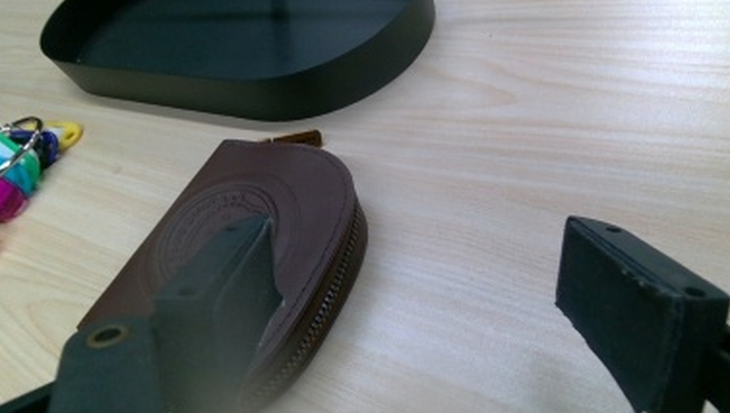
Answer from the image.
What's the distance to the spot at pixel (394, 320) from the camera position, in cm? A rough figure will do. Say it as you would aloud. fifteen centimetres
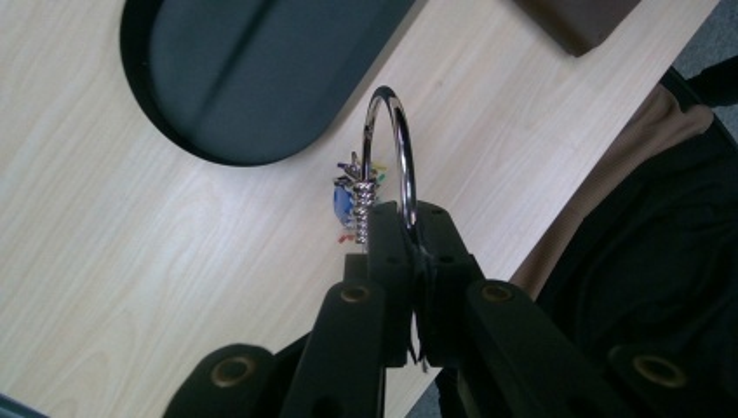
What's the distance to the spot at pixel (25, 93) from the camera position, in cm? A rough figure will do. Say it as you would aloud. twenty-seven centimetres
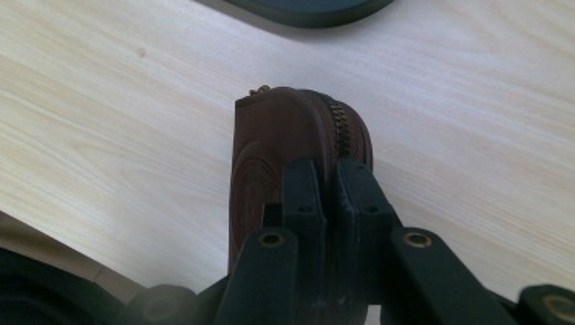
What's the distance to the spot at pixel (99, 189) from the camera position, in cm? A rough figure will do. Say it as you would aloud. twenty-four centimetres
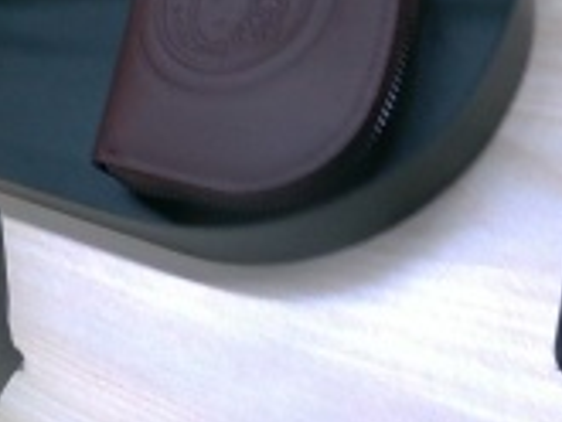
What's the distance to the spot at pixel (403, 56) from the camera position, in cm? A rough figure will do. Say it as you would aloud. twenty-two centimetres
